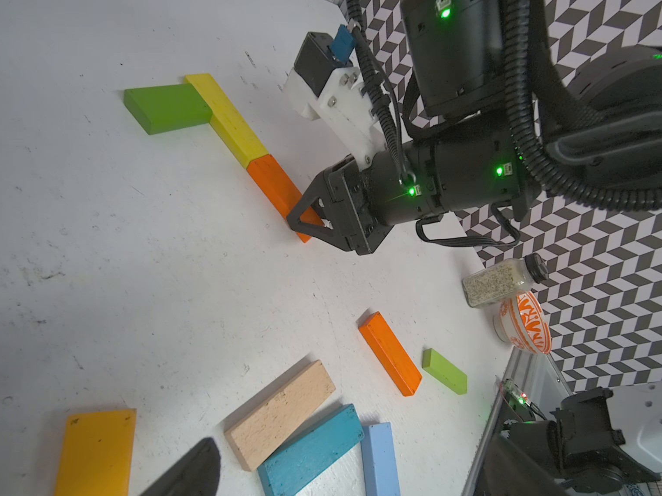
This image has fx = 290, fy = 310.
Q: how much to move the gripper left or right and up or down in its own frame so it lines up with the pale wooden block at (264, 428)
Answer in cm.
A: It's 5.3 centimetres left and 10.0 centimetres down.
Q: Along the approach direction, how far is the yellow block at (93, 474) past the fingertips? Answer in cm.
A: 2.8 centimetres along the approach axis.
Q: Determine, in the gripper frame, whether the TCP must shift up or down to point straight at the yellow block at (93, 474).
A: You'd move down.
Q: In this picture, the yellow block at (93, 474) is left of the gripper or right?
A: Left, I think.
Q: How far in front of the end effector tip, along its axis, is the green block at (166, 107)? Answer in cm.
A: Roughly 21.7 centimetres.
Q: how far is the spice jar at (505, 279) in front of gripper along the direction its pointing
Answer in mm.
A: The spice jar at (505, 279) is 326 millimetres ahead.
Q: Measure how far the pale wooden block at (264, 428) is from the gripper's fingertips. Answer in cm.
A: I'd put it at 13.8 centimetres.
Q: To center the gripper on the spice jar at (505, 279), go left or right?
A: The answer is right.
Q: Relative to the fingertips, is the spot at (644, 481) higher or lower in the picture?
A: The spot at (644, 481) is lower in the picture.
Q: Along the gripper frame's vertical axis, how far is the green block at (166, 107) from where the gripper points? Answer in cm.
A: Go 9.6 centimetres up.
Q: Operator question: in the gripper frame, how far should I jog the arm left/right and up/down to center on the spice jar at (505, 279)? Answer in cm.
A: You'd move 25.0 centimetres right and 11.3 centimetres down.
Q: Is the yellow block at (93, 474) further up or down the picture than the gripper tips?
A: The yellow block at (93, 474) is further down in the picture.
